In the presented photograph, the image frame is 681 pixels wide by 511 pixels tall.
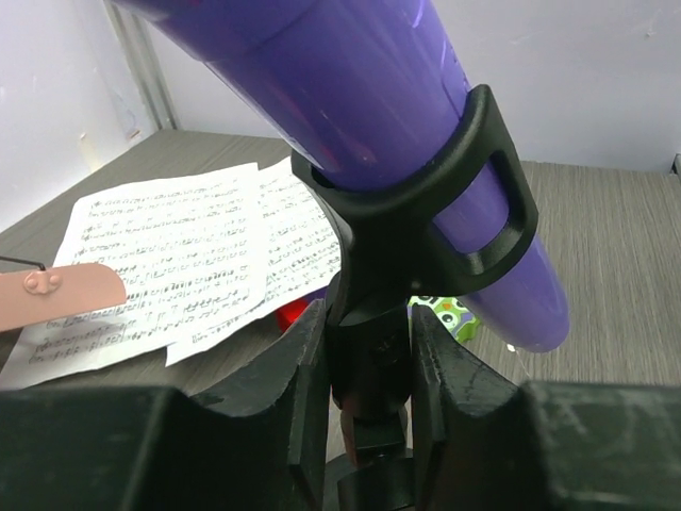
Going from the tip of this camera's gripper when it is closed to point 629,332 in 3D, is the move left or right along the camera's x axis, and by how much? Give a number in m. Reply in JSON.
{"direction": "right", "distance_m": 0.206}

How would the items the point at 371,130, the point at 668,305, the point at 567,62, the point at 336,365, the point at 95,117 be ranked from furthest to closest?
the point at 95,117 → the point at 567,62 → the point at 668,305 → the point at 336,365 → the point at 371,130

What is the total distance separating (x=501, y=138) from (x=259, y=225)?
0.416 metres

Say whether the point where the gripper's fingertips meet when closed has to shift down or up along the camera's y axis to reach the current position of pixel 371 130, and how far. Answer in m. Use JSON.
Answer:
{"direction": "up", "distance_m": 0.039}

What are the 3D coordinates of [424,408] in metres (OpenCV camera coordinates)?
(0.016, 0.029, 0.087)

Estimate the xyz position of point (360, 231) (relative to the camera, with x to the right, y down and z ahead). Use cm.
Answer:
(0.4, -0.5, 9.0)

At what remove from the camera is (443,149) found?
3.22 inches

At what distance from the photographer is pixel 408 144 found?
79mm

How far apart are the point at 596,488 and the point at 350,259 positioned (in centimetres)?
7.4

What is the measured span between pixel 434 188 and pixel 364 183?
0.043ft

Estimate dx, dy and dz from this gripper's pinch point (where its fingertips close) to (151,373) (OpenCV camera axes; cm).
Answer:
(-15.0, 6.9, 20.4)

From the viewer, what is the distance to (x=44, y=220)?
550 mm

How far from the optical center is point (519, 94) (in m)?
0.528

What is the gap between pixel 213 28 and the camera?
6.3 centimetres

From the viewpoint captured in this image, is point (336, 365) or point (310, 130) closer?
point (310, 130)

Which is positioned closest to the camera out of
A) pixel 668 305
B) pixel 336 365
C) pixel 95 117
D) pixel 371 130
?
pixel 371 130

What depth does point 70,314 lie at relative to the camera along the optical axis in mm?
337

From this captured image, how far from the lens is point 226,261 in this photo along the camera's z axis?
44.4 cm

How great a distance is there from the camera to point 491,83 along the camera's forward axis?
534 millimetres

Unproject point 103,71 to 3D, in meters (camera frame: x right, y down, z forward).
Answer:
(-0.326, -0.254, 0.661)

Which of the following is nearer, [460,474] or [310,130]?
[460,474]

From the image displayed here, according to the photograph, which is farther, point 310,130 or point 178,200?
point 178,200

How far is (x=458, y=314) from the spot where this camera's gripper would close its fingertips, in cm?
20.2

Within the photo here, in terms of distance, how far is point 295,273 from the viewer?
0.397 m

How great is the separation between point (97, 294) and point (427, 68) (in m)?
0.344

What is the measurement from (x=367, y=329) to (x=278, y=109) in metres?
0.056

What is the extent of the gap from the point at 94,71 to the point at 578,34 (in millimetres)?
613
